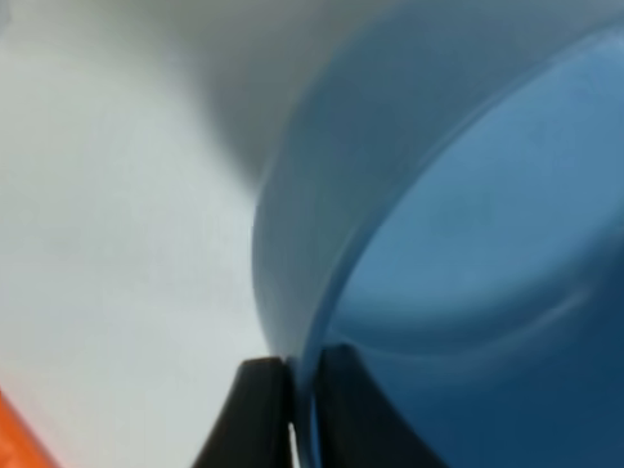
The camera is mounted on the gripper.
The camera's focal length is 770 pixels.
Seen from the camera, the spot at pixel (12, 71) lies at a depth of 16 centimetres.
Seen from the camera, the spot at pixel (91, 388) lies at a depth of 20 centimetres.
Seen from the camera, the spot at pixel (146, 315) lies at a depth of 19 centimetres.
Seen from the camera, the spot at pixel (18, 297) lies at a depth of 18 centimetres.
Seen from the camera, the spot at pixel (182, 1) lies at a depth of 16 centimetres.
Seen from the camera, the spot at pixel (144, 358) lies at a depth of 20 centimetres.
